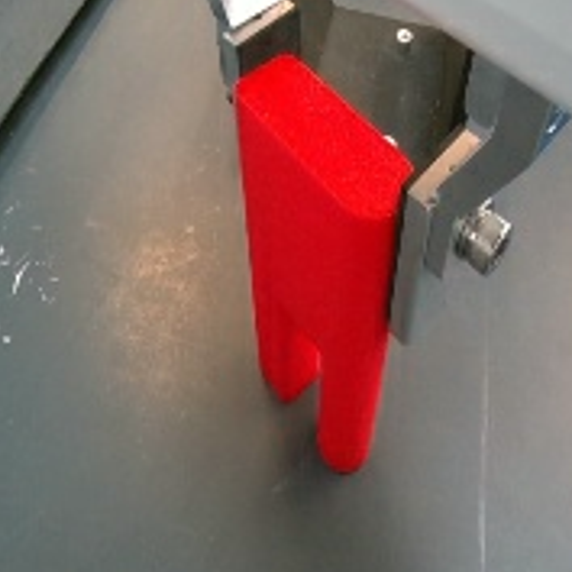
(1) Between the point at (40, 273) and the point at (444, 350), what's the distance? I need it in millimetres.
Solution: 182
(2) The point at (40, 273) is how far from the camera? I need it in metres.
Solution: 0.235
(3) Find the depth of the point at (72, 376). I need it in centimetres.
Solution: 20.9
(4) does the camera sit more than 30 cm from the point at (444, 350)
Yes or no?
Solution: no
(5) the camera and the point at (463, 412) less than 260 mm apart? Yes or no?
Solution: yes
